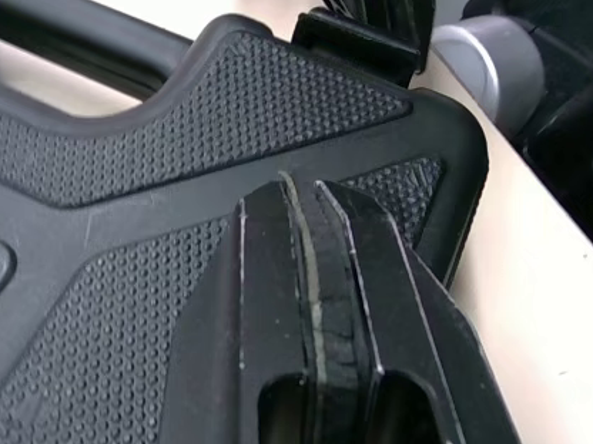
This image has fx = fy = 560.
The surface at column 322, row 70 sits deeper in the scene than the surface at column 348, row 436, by 6.4 cm.
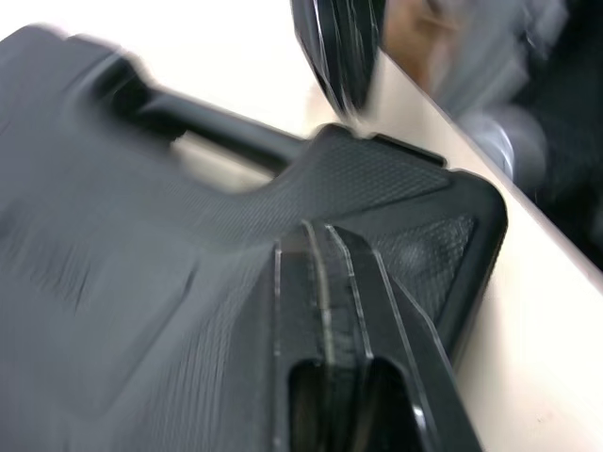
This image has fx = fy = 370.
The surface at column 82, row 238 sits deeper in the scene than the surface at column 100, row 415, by 2.2 cm.
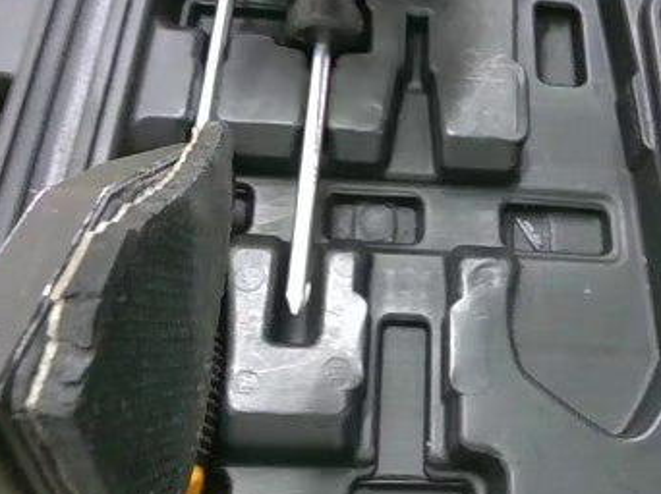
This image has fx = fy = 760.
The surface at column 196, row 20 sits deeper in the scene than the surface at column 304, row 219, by 3.6 cm.
